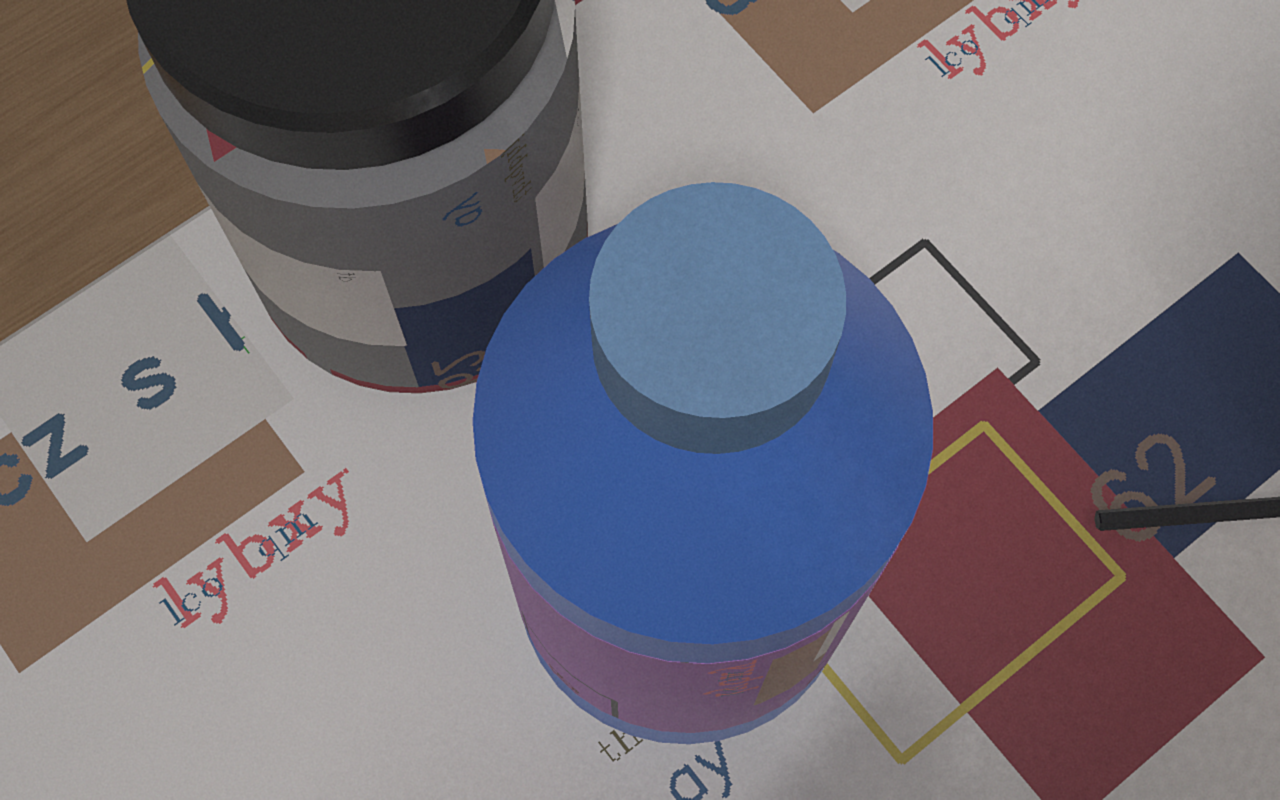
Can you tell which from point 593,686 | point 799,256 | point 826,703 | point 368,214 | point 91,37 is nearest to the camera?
point 799,256

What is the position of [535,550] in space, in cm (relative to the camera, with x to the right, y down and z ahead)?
(-1.4, 2.0, 21.4)

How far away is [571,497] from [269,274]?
9.9cm

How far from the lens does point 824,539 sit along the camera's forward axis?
0.208 m

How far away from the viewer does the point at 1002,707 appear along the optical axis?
30.3 centimetres

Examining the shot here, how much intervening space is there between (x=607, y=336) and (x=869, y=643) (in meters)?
0.144

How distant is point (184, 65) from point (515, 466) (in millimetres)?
76

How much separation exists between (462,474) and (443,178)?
0.090 metres

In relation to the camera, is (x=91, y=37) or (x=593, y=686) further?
(x=91, y=37)

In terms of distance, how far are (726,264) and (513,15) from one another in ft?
0.219

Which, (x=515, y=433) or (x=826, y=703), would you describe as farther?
(x=826, y=703)

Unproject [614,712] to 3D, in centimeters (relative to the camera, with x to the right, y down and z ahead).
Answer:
(-0.5, 5.6, 28.2)

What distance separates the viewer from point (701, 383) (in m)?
0.181

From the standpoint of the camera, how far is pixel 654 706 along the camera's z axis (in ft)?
0.863

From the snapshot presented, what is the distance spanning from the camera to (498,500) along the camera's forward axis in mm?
217

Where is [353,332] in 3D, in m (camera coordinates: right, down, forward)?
(-0.052, -0.012, 0.290)

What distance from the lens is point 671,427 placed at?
0.610 feet

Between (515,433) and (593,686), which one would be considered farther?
(593,686)

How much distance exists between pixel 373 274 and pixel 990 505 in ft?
0.435

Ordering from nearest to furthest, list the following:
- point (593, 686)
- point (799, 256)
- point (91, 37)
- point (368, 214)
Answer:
point (799, 256), point (368, 214), point (593, 686), point (91, 37)

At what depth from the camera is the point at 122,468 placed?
0.319 m

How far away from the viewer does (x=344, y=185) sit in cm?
24.1

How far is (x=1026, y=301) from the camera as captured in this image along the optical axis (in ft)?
1.090
